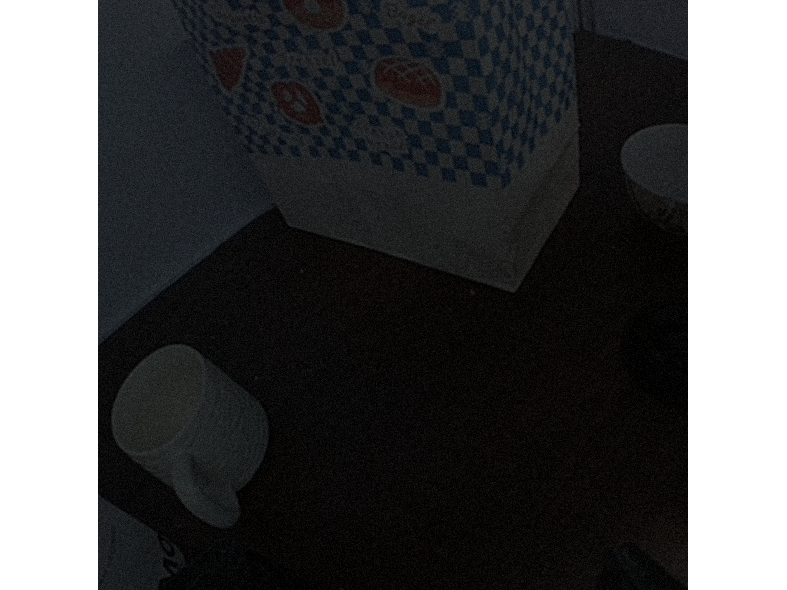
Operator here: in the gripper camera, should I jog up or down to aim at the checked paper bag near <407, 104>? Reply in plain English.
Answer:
The answer is up.
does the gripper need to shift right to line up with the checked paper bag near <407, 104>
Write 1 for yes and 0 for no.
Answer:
0
